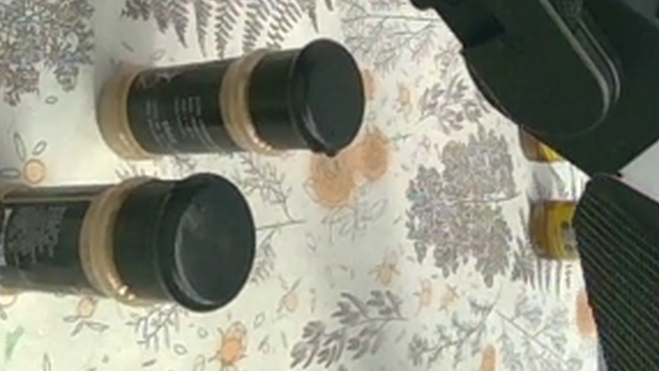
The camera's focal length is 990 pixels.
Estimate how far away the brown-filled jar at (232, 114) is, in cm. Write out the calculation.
Physical size ≈ 3.4 cm
Opposite edges: (231, 58), (233, 150)
Size in pixels = sqrt((233 - 231)^2 + (150 - 58)^2) = 92 px
Depth = focal length * physical size / size in pixels = 990 * 3.4 / 92 = 36.6 cm
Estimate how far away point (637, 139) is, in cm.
27.5
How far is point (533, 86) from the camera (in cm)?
26.4
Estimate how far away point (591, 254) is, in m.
0.14
